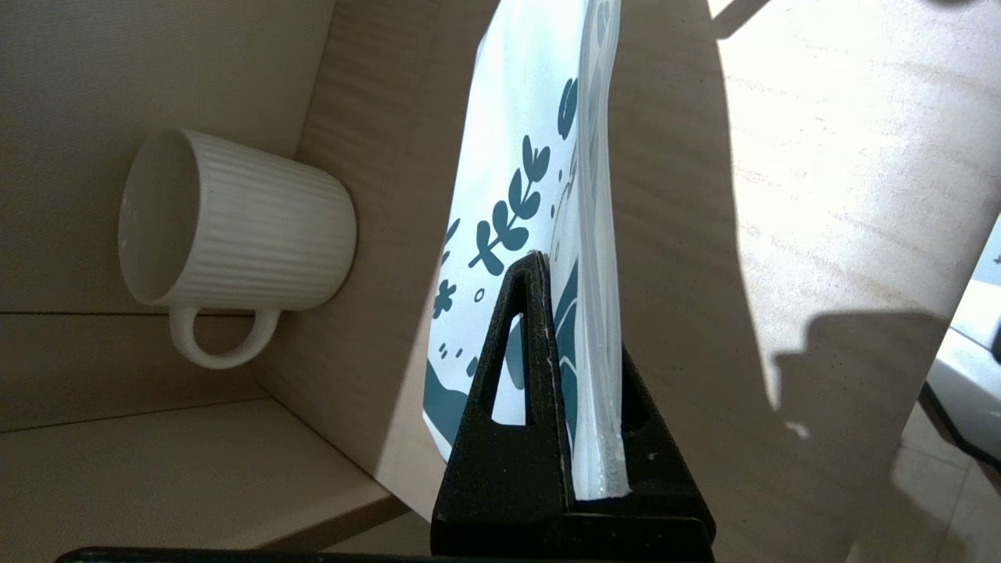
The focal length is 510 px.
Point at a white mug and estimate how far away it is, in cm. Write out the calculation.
Pixel: (238, 235)
Endpoints: (195, 363), (260, 151)
Span in the image = √((260 - 195)² + (363 - 151)²) = 222 px
Physical span ≈ 12.2 cm
Distance = focal length · physical span / span in the image = 510 · 12.2 / 222 = 28.0 cm
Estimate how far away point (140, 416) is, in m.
0.29
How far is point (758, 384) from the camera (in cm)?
18.5
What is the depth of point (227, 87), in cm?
30.3
